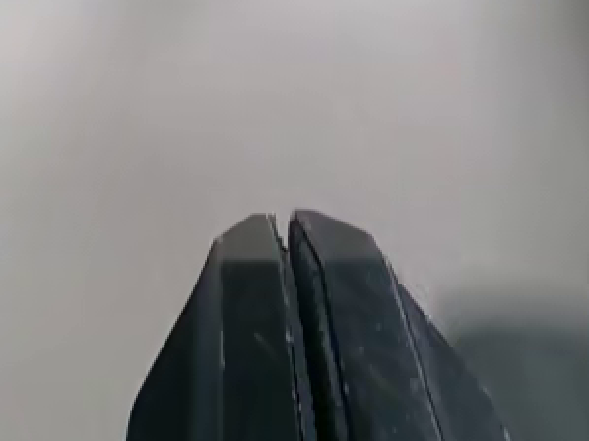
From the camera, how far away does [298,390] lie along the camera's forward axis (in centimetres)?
6.7

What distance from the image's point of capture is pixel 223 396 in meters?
0.07

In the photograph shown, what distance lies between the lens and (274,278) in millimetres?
77

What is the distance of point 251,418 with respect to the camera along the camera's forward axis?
63 mm

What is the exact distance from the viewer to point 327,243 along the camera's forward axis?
8.1cm

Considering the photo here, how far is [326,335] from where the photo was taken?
70mm

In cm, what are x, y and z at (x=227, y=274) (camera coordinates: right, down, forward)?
(-0.7, 0.5, 7.8)

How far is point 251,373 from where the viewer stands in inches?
2.63

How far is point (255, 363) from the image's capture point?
0.222 feet

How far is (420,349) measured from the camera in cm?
7.1
